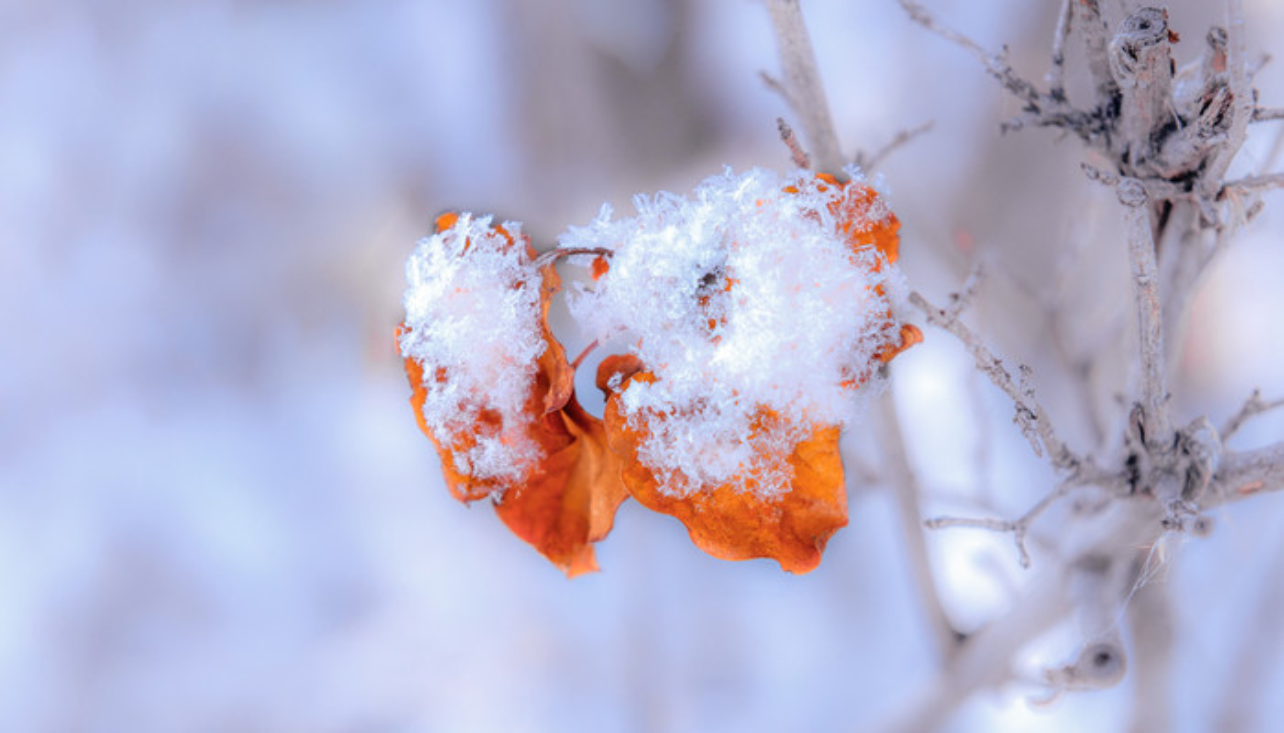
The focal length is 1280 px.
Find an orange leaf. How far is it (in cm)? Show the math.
Position in the image: (564, 464)
Edges: (450, 215), (586, 570)
Size in pixels = sqrt((586 - 450)^2 + (570 - 215)^2) = 380 px
True size ≈ 3.4 cm
Depth = focal length * true size / size in pixels = 1280 * 3.4 / 380 = 11.5 cm
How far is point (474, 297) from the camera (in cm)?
11.0
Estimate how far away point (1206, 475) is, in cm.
12.0
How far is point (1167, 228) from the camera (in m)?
0.12
